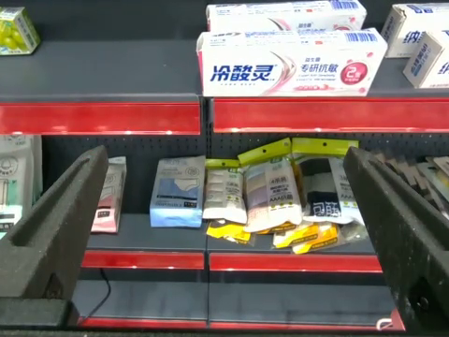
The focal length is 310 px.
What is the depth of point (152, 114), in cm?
36.0
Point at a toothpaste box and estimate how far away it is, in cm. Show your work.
Position in the image: (256, 64)
Endpoints: (200, 66), (380, 62)
Size in pixels = sqrt((380 - 200)**2 + (66 - 62)**2) = 180 px
True size ~ 18.8 cm
Depth = focal length * true size / size in pixels = 310 * 18.8 / 180 = 32.4 cm
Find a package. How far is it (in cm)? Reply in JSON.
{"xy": [176, 202], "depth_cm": 71.1}
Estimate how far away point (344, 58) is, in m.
0.320
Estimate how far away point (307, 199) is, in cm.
66.3
